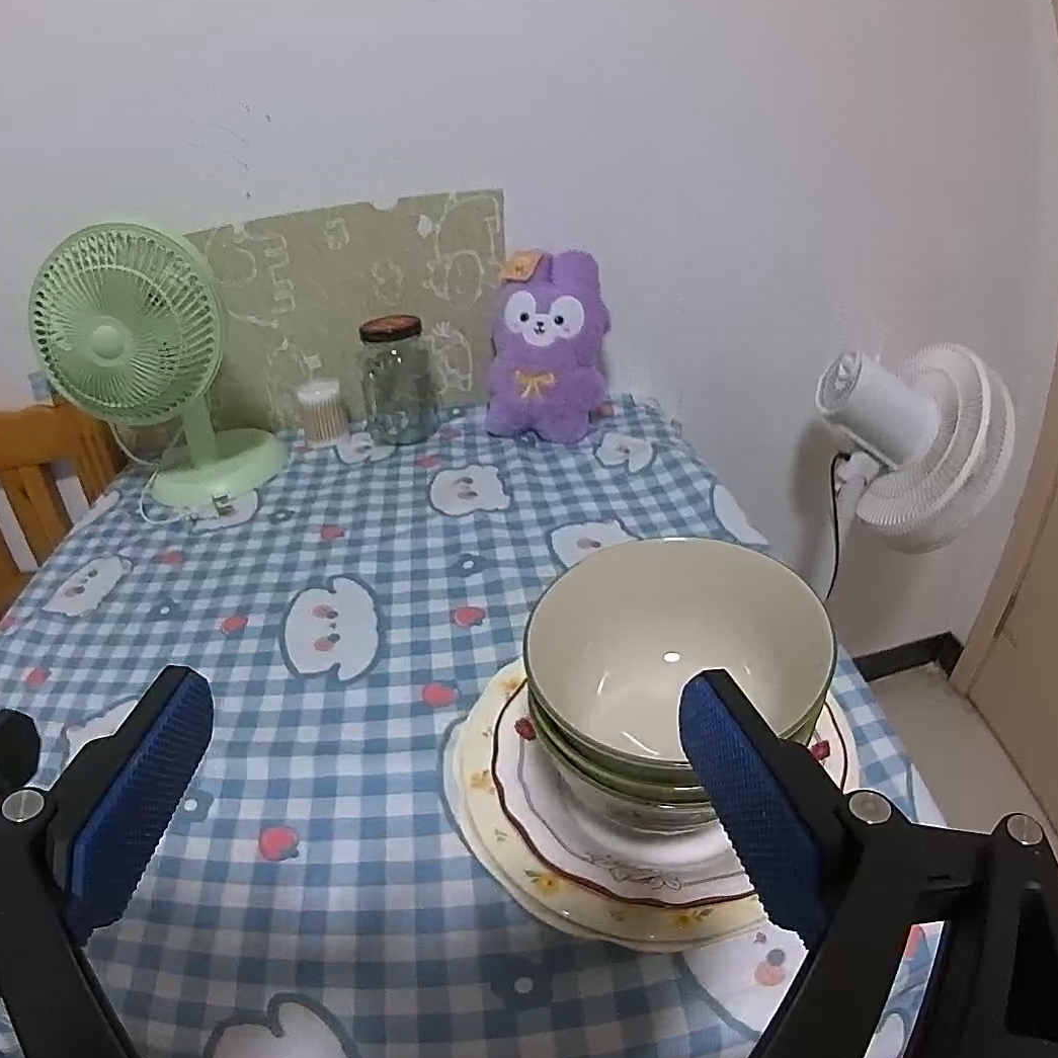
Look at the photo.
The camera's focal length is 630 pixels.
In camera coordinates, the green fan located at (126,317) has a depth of 502 millimeters.
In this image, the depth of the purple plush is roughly 664 millimeters.
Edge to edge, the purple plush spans 119 millimeters.
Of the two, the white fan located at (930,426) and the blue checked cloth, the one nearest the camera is the blue checked cloth.
